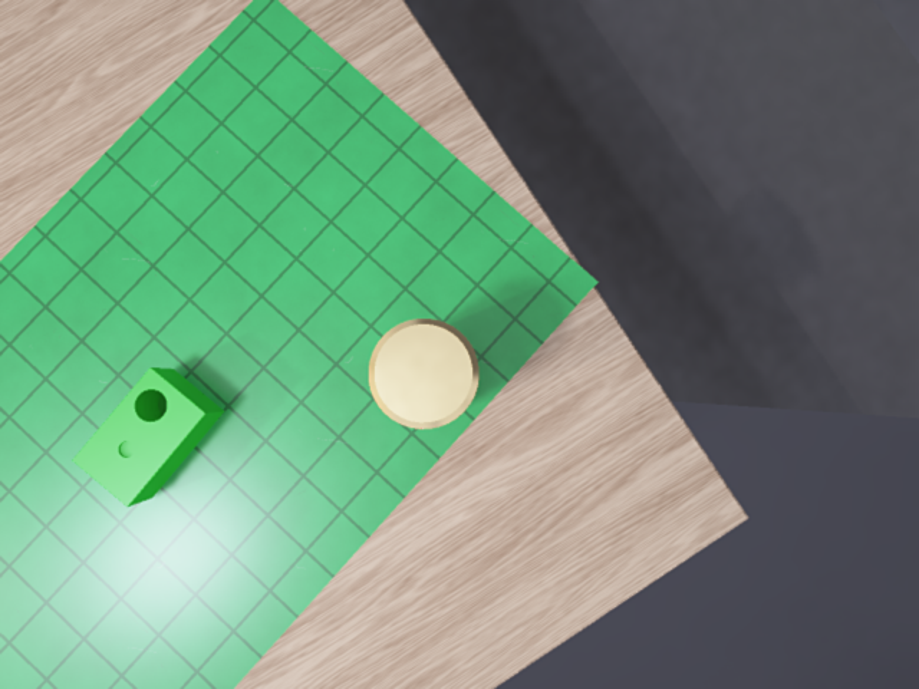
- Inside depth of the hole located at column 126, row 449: 0.3 cm
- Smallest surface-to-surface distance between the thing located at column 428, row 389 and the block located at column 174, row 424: 13.3 cm
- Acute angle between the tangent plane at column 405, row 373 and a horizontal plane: 0 degrees
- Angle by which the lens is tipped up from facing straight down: 4 degrees
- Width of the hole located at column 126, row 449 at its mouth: 1.2 cm
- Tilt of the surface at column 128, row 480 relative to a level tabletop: 0 degrees
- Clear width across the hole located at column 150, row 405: 2.4 cm
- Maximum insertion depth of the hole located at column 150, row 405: 3.5 cm
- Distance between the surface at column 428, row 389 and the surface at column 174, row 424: 21.0 cm
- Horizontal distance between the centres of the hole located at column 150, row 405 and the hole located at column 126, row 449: 3.6 cm
